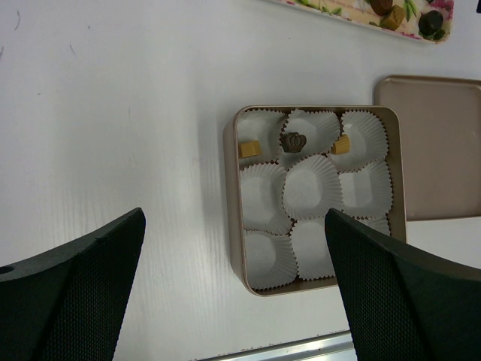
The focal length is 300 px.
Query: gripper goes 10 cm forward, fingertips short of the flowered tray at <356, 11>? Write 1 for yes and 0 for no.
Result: 1
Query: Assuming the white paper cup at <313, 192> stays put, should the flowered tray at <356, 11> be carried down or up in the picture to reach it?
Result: Down.
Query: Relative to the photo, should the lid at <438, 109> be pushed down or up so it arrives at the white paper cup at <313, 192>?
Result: Down.
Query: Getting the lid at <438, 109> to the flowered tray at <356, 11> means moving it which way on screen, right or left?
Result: Left.
